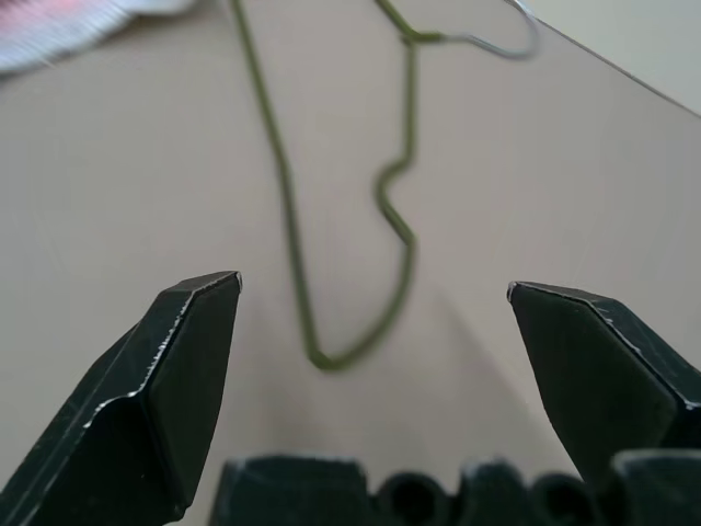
Depth reading at the spot at pixel (x=553, y=366)? A rough figure will do. -> 0.08 m
Is it more than 0.4 m from the camera to the spot at pixel (x=332, y=191)? Return a boolean. -> False
From where this photo was taken, how far away is the spot at pixel (x=207, y=400)? A rough figure will do. -> 0.08 m
